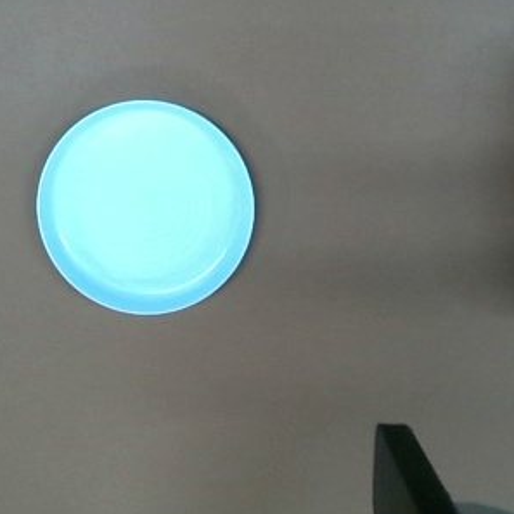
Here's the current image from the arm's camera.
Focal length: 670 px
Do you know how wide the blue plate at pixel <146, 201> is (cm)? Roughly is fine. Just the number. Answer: 19
